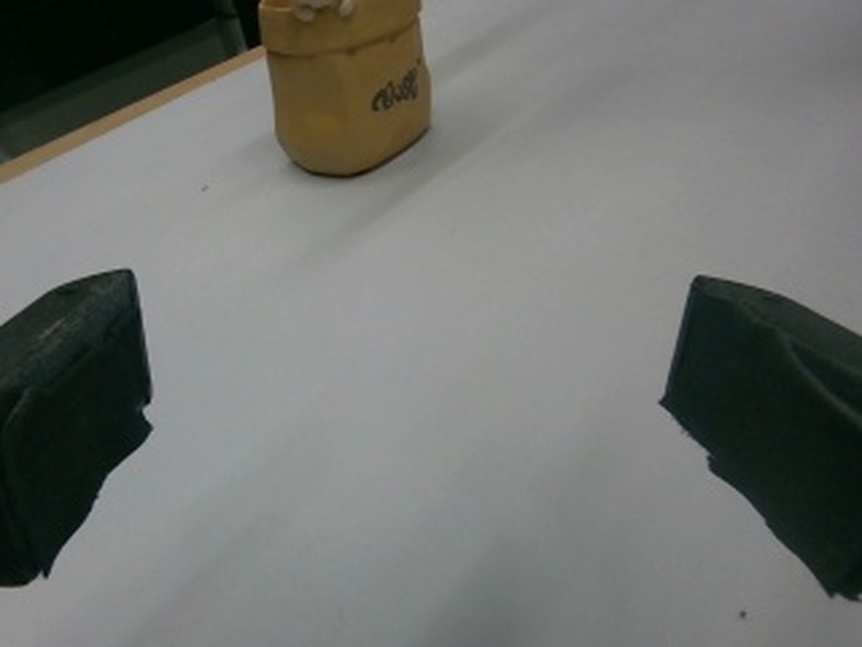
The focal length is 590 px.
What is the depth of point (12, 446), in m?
0.065
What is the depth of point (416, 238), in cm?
24.5
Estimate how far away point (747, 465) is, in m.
0.080
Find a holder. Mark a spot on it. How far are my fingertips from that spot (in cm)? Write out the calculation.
Where the fingertips would meet: pixel (418, 334), depth: about 11.2 cm
Holder: pixel (348, 82), depth: about 26.3 cm
Ahead = object depth - fingertip depth = 26.3 - 11.2 = 15.1 cm
Right of the fingertips: about -1.8 cm
Down from the fingertips: about -11.1 cm
Distance = sqrt(ahead^2 + right^2 + down^2) = sqrt(15.1^2 + (-1.8)^2 + (-11.1)^2) = 18.8 cm
